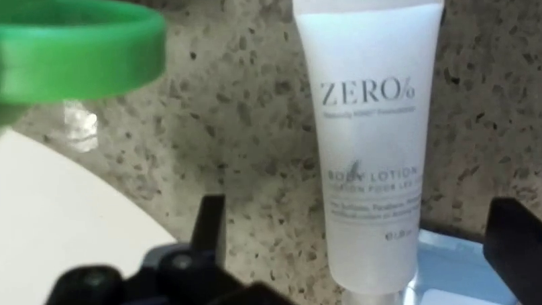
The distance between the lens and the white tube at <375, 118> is 15.2 cm.
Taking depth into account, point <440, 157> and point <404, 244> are 3.6 cm apart.
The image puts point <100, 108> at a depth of 16.0 cm.
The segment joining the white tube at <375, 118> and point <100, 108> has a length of 8.8 cm.
